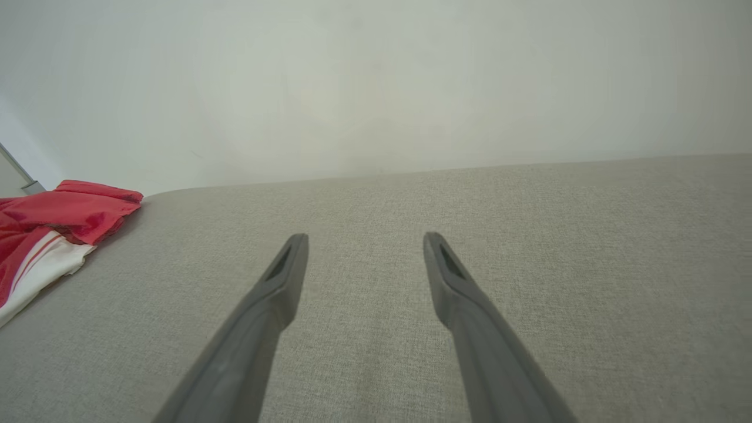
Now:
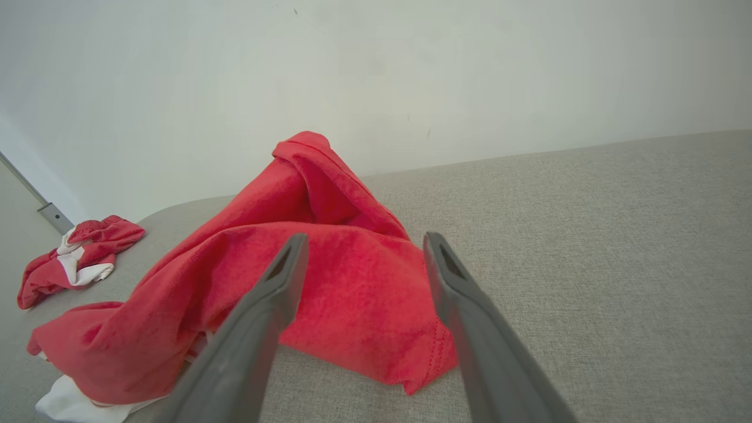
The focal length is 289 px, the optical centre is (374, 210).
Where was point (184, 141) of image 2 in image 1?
[180, 124]
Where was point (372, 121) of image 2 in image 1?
[379, 116]
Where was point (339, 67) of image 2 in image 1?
[348, 56]
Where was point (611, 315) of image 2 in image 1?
[651, 377]
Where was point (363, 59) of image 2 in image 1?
[374, 48]
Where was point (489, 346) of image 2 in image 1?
on the gripper
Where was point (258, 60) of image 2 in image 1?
[261, 43]
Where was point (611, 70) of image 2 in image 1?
[643, 78]
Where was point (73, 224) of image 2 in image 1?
hidden
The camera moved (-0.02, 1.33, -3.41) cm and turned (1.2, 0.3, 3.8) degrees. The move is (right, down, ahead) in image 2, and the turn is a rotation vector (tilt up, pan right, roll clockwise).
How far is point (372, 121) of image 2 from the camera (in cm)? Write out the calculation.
Match in image 1: (379, 116)
Lens distortion: small
Without the rotation = (379, 116) rotated by (-1.2, -0.3, -3.8) degrees = (371, 123)
Parallax in y = 123 − 121 = 2 px, too small to triangulate
Estimated depth ≈ 54.1 cm
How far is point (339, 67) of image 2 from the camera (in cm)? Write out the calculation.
Match in image 1: (348, 56)
Lens distortion: small
Without the rotation = (348, 56) rotated by (-1.2, -0.3, -3.8) degrees = (337, 66)
Parallax in x = 337 − 339 = -2 px, too small to triangulate
Estimated depth ≈ 50.1 cm
